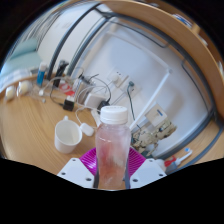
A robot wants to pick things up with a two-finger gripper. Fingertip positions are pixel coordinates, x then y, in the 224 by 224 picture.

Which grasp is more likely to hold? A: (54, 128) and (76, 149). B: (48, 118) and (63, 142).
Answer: A

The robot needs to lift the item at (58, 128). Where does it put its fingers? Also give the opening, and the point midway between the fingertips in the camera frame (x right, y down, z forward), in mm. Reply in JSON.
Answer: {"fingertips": [[53, 129], [81, 142]], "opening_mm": 90, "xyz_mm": [-125, 69, 213]}

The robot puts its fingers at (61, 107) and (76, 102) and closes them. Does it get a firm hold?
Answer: No

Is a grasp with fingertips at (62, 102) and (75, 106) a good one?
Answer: Yes

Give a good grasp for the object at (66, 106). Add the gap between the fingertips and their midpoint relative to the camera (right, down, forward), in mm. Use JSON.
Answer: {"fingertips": [[61, 101], [76, 106]], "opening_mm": 74, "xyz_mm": [-185, -33, 340]}

